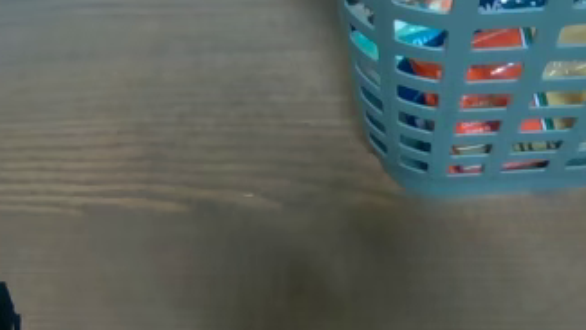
**Question:** Tell me the distance from the viewpoint to the surface at <460, 71>. Answer in metres.
**Answer:** Roughly 0.253 m from the viewpoint.

**Question:** Is it the surface at <386, 45> or the surface at <410, 172> that's closer to the camera?
**Answer:** It's the surface at <386, 45>.

**Question:** Using depth, how far is the surface at <446, 219> from the surface at <386, 45>, in metres?
**Answer:** Somewhere around 0.158 m.

**Question:** Taking 0.19 m as the threshold, is the surface at <446, 219> beyond it from the camera? True or false?
**Answer:** True

**Question:** Please tell me the depth of the surface at <469, 222> as seen from the camera. Answer in metres.
**Answer:** Roughly 0.372 m.

